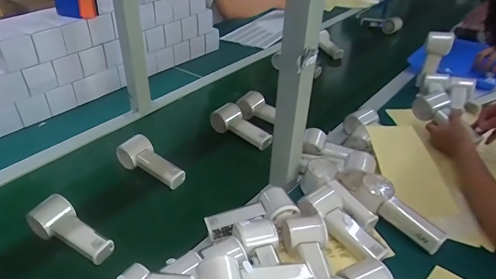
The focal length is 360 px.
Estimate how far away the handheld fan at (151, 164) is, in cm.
72.9
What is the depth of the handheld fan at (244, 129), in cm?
82.5
